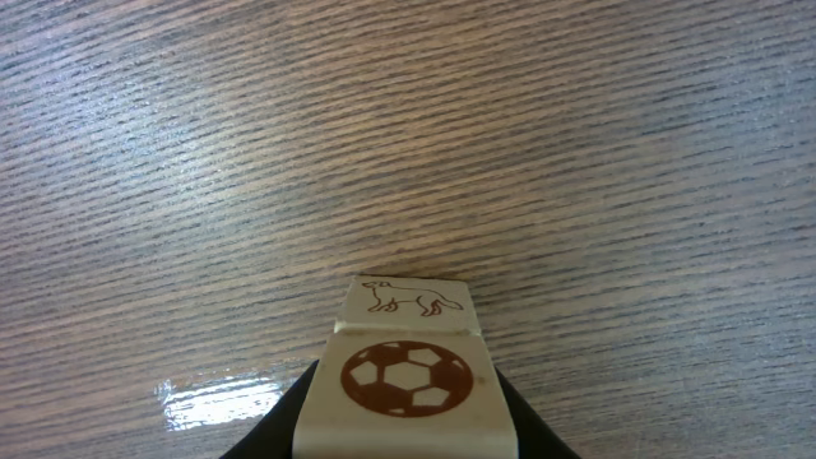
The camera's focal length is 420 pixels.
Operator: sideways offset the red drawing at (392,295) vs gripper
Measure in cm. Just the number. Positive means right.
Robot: -0.3
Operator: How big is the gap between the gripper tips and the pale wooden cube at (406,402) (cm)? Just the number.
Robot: 2.6
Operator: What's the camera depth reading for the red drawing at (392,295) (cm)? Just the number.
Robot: 10.3
